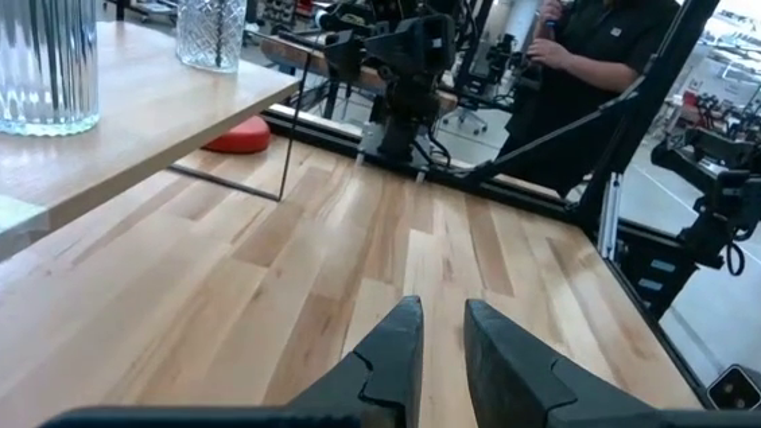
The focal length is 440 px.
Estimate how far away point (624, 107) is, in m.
0.700
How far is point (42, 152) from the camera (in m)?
0.201
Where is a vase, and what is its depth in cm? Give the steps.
Location: (209, 35)
Edge pixels: (177, 36), (241, 36)
Apparent size = 241 - 177 = 64 px
True size ~ 5.6 cm
Depth = focal length * true size / apparent size = 440 * 5.6 / 64 = 38.5 cm
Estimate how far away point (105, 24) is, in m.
0.430
